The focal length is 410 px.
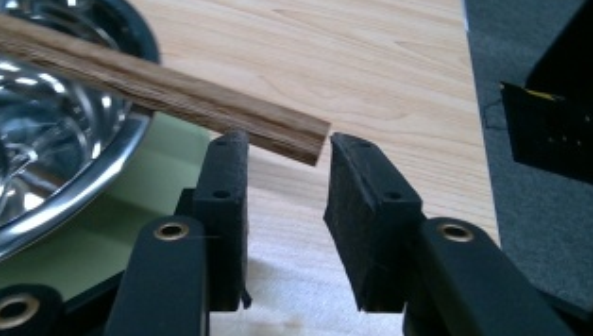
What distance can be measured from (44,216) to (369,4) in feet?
0.794

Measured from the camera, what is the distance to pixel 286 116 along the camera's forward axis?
104 mm

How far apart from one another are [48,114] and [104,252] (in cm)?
6.5

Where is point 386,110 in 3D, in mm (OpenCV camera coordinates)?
(45, -30, 215)

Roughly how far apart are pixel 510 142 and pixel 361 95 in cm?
117.6

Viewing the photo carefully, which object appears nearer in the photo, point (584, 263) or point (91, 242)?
point (91, 242)

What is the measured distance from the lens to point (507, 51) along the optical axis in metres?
1.523

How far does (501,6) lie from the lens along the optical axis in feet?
5.636

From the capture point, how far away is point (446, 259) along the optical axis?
0.225 ft

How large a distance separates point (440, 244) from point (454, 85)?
0.188 metres

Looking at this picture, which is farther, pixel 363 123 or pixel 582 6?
pixel 582 6

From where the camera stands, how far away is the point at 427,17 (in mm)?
277

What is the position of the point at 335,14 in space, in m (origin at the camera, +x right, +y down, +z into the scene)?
(0.024, -0.097, 0.258)

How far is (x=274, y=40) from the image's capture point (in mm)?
231

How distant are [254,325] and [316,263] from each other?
0.109 feet

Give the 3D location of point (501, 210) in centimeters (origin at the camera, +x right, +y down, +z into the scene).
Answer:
(51.0, 10.6, 108.6)

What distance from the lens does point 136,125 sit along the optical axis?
0.113 metres

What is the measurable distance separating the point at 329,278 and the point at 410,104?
0.111m

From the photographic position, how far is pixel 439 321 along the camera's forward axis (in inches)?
2.83

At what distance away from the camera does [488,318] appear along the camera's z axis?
5.7 cm

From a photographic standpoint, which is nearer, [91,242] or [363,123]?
[91,242]

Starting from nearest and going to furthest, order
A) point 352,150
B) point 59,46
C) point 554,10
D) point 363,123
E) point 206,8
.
1. point 352,150
2. point 59,46
3. point 363,123
4. point 206,8
5. point 554,10

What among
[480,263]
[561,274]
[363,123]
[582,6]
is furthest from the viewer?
[582,6]
